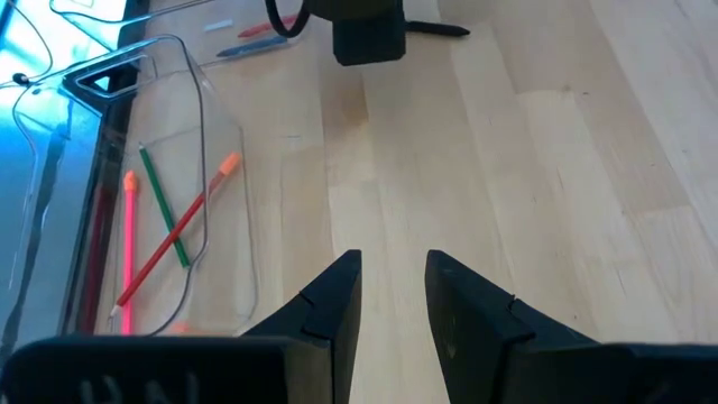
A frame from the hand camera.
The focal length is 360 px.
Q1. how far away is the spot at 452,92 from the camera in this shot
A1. 0.354m.

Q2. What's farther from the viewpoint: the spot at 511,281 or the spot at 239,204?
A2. The spot at 239,204.

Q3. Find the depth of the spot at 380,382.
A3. 0.274m.

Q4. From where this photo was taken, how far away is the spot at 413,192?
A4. 0.325m.

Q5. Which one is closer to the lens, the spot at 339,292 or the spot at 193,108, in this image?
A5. The spot at 339,292.

